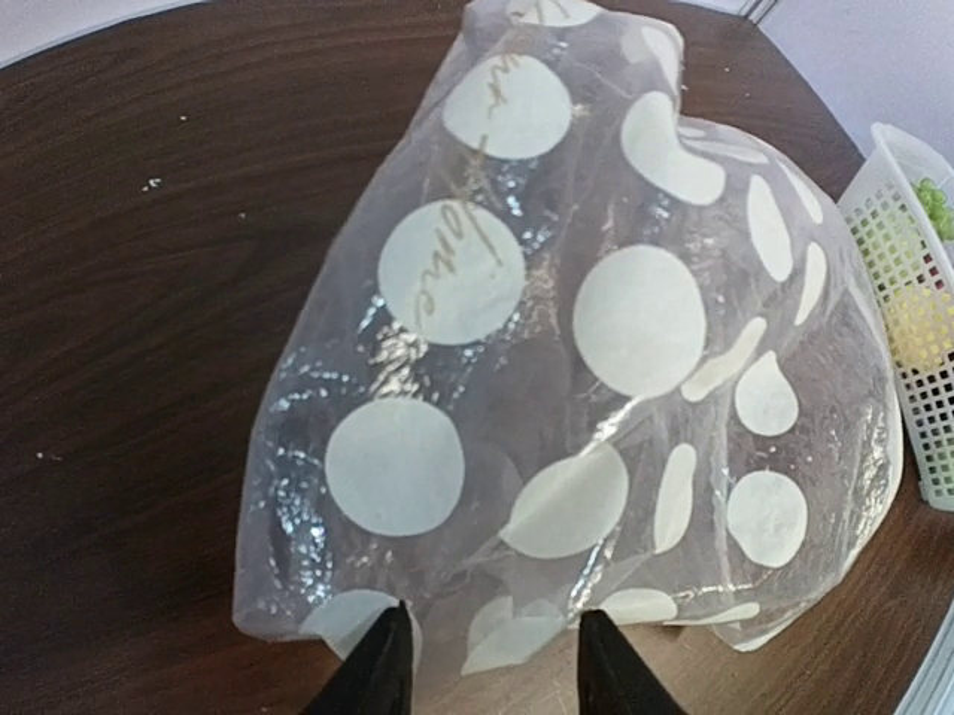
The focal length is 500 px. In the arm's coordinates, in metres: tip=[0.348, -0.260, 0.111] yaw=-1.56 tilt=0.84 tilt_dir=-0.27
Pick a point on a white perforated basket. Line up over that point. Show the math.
White perforated basket: pixel (905, 259)
Spot straight below the gripper: (416, 595)
Error right in the picture ≈ 0.336 m
Error up in the picture ≈ 0.201 m
Picture right, in the arm's axes = (cos(yaw), sin(yaw)) = (cos(-1.56), sin(-1.56)) = (0.011, -1.000)
Picture up, in the arm's axes = (-sin(yaw), cos(yaw)) = (1.000, 0.011)
Move = error right * picture right + error up * picture up = 0.336 * (0.011, -1.000) + 0.201 * (1.000, 0.011) = (0.205, -0.334) m
Target = tip + move = (0.348, -0.260) + (0.205, -0.334) = (0.553, -0.594) m
Distance to move = sqrt(0.205^2 + (-0.334)^2) = 0.392 m
Lined up already (within 0.02 m)? 0.392 >= 0.02, so no
